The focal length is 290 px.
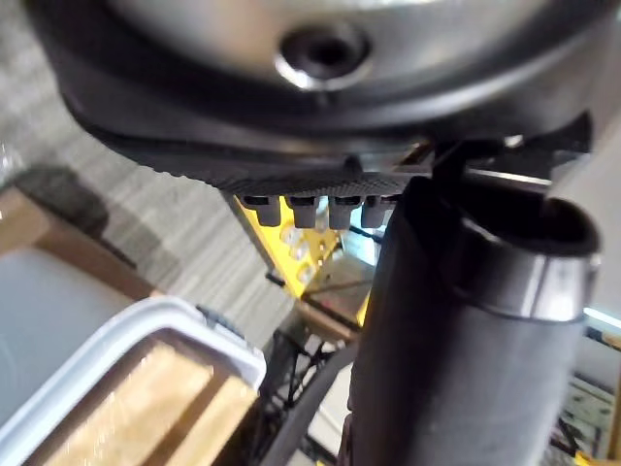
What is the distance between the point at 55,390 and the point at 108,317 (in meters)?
0.079

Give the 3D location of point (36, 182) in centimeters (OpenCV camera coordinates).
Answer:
(-60.1, -14.1, 59.9)

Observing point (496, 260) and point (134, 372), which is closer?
point (496, 260)

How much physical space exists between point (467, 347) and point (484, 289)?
11mm

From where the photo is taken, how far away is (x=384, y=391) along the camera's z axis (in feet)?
0.208

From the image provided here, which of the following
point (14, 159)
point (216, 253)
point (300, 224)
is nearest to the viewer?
point (300, 224)

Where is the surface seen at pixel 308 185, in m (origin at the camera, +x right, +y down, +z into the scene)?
(-0.004, -0.017, 0.075)

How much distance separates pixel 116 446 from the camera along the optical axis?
1.128 ft

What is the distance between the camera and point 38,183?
601mm

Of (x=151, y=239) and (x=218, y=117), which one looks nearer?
(x=218, y=117)

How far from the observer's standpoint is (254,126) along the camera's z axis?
0.046m

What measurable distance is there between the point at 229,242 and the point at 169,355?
922 millimetres

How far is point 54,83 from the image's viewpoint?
557 mm

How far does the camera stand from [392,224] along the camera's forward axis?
60 millimetres

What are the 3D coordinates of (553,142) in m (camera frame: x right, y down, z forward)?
(0.039, -0.018, 0.050)

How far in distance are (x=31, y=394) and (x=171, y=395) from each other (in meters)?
0.143

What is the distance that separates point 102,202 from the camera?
0.730 metres

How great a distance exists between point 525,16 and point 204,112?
0.146 feet

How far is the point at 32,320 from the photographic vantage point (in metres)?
0.348

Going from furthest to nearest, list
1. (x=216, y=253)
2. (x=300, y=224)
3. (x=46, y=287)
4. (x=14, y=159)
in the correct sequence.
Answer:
(x=216, y=253)
(x=14, y=159)
(x=46, y=287)
(x=300, y=224)

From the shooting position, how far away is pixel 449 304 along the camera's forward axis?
0.162ft

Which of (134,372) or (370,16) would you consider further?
(134,372)

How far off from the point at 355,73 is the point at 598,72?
34mm
